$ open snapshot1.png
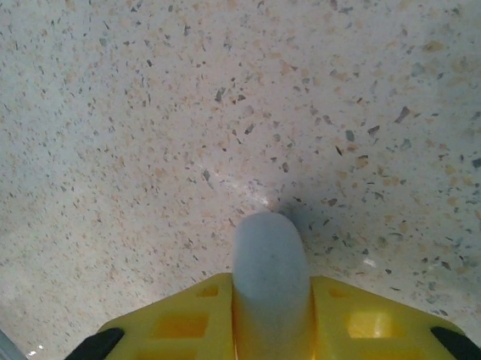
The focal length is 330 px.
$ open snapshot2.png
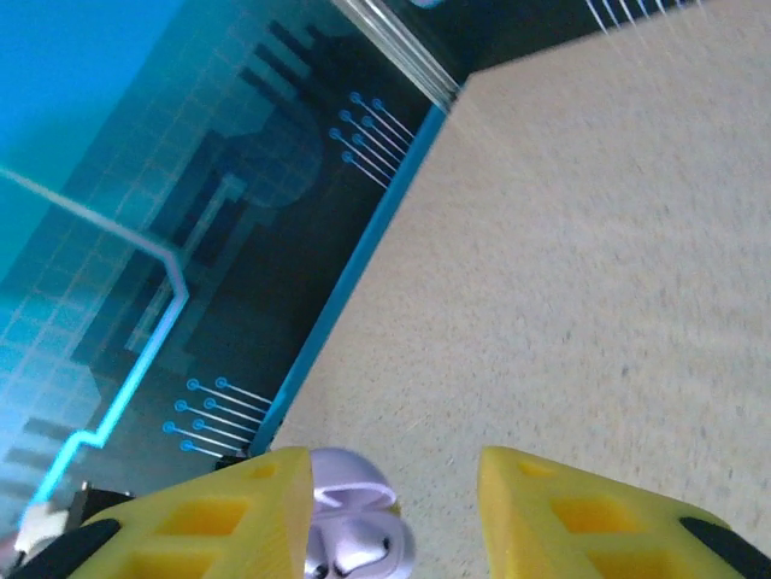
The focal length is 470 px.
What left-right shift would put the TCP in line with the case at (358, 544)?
It comes to 0.4 inches to the left.
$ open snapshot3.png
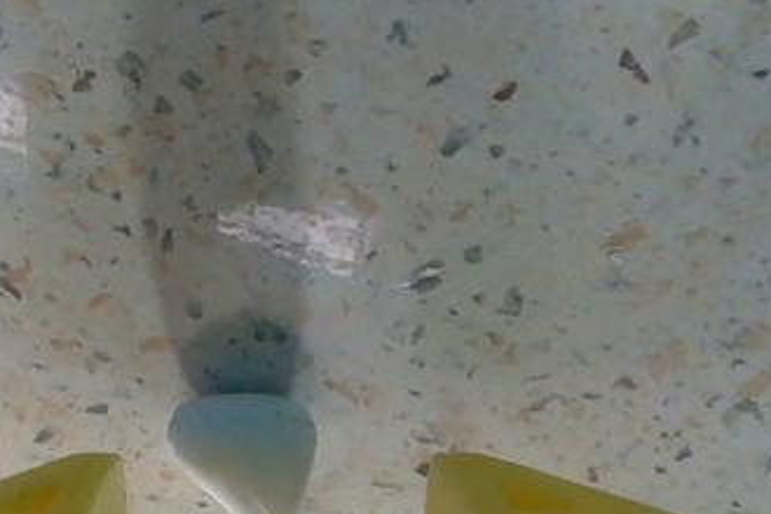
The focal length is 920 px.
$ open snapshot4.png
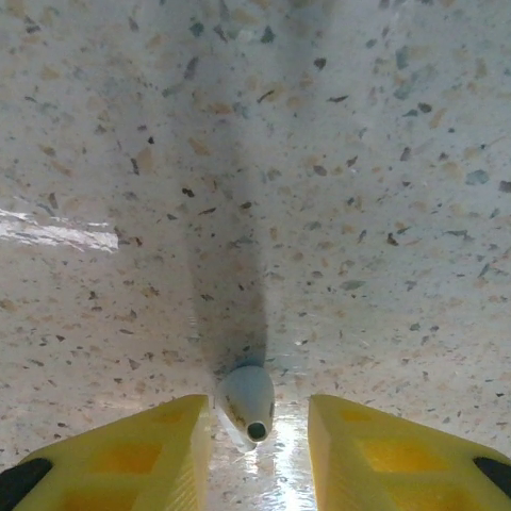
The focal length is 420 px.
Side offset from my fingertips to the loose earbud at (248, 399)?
I'd say 0.1 inches to the left.
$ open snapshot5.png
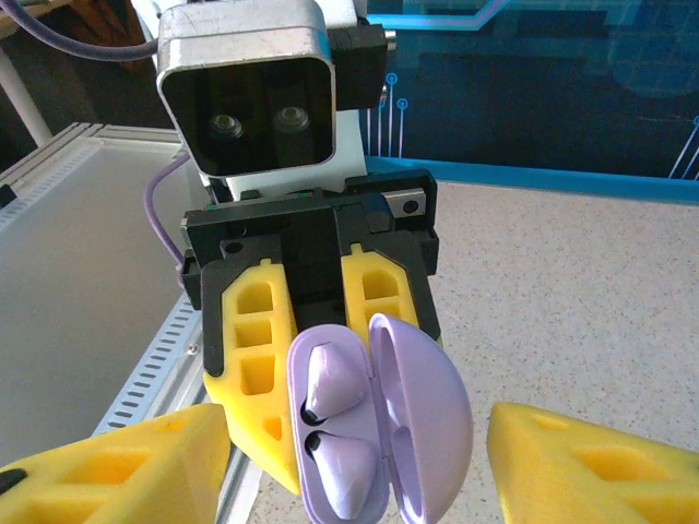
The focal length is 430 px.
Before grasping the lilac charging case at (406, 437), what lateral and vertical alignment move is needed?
About 0.4 inches to the right and 0.1 inches down.
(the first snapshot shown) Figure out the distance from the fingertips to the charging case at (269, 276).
My estimate: 0.6 inches.
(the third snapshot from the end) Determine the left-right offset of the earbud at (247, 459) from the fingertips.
Probably 0.1 inches to the left.
